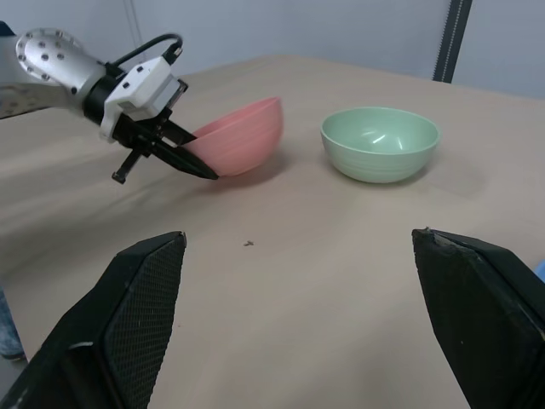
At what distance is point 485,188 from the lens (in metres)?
0.358

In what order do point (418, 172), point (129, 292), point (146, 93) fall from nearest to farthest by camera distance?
point (129, 292) → point (146, 93) → point (418, 172)

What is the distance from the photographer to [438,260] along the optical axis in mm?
85

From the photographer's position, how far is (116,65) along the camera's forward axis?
0.335 metres

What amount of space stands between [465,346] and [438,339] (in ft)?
0.039

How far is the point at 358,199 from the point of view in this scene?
0.349 metres

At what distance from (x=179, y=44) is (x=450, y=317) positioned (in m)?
0.321

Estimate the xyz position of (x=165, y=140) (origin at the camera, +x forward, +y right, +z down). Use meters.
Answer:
(0.419, -0.128, -0.080)

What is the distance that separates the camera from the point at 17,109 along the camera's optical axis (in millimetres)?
301

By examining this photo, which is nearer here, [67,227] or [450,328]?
[450,328]

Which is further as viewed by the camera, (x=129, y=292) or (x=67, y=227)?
(x=67, y=227)

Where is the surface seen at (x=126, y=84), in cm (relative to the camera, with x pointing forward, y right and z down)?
(29.2, -12.4, -10.5)

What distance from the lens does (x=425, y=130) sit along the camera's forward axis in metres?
0.385

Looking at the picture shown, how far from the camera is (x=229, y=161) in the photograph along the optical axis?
0.347 meters

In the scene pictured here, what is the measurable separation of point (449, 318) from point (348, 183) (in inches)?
11.87

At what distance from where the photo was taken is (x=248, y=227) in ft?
1.051

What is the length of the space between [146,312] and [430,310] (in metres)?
0.072

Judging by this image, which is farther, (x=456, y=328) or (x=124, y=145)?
(x=124, y=145)

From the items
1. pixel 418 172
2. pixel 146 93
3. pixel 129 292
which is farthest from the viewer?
pixel 418 172

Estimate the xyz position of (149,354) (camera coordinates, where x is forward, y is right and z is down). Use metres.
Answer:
(0.072, -0.025, 0.032)

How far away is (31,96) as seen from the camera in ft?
0.974

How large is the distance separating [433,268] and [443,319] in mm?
13

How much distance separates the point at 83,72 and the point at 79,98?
2.3 cm
